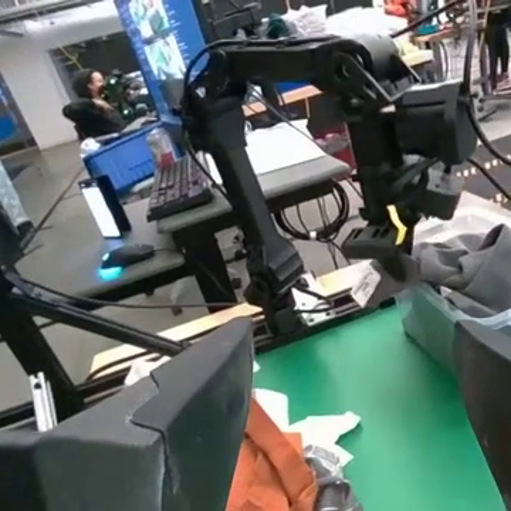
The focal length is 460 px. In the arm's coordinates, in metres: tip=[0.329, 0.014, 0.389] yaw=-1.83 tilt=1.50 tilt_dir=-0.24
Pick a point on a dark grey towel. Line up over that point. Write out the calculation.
Dark grey towel: at (494, 267)
Where the gripper would land: below the image
Gap right in the image ≈ 0.148 m
Gap up in the image ≈ 0.371 m
Image right, in the arm's axes = (cos(yaw), sin(yaw)) = (cos(-1.83), sin(-1.83)) = (-0.256, -0.967)
Image up, in the arm's axes = (-sin(yaw), cos(yaw)) = (0.967, -0.256)
Move = gap right · image right + gap up · image up = 0.148 · (-0.256, -0.967) + 0.371 · (0.967, -0.256) = (0.321, -0.238) m
New position = tip + move = (0.329, 0.014) + (0.321, -0.238) = (0.650, -0.224) m
Length of the move = √(0.321² + (-0.238)²) = 0.400 m
Lined up already (within 0.02 m)? 0.400 ≥ 0.02, so no
